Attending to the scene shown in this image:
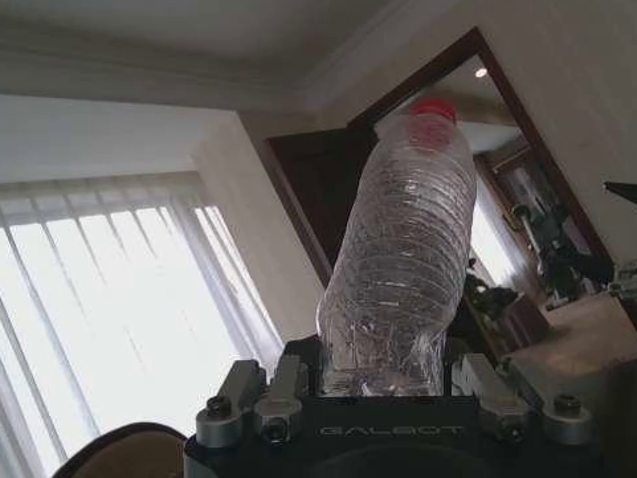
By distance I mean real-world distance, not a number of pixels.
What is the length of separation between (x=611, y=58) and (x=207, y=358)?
2.56 m

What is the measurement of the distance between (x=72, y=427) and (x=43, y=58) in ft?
5.05

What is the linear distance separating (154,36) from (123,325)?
1426 mm

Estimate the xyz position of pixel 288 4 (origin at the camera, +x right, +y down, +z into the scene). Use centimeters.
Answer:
(-14.0, -108.7, 240.0)

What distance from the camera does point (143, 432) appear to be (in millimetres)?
1878

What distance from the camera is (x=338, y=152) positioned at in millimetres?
2852

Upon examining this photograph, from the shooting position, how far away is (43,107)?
1.95 meters

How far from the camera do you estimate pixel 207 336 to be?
3058 mm

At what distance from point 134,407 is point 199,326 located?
0.60 metres

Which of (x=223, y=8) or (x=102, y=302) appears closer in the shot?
(x=223, y=8)

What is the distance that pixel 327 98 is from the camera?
319.7cm

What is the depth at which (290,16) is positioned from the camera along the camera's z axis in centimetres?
250.8

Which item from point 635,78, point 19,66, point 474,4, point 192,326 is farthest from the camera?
point 192,326

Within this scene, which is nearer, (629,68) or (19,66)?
(19,66)

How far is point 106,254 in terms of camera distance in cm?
284.5

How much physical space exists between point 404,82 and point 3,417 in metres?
2.48

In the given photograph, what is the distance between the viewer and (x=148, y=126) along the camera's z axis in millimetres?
2424

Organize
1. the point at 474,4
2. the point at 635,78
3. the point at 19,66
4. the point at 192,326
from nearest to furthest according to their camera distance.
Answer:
the point at 19,66, the point at 635,78, the point at 474,4, the point at 192,326

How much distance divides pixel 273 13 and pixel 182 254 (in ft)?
4.96

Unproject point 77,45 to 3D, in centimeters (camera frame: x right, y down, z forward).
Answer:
(-92.3, -74.3, 202.8)

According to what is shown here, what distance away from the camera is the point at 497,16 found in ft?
8.29

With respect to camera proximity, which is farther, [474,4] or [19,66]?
[474,4]

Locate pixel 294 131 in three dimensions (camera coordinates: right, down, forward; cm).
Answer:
(-13.4, -61.7, 299.6)
